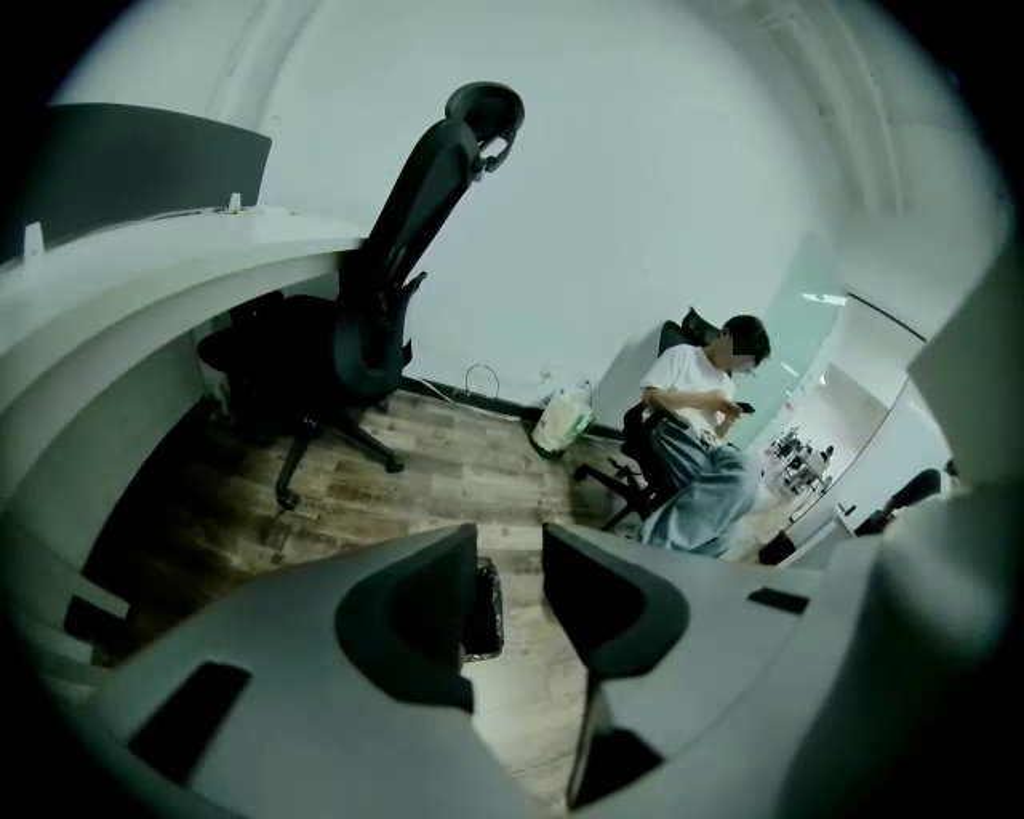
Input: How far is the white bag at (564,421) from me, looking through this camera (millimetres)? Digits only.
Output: 1214
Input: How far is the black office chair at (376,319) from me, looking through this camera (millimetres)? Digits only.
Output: 545
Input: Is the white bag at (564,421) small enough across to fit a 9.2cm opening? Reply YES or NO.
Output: NO
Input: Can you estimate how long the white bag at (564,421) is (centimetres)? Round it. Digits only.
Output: 35
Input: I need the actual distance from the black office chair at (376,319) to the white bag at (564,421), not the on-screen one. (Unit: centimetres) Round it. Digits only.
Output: 95
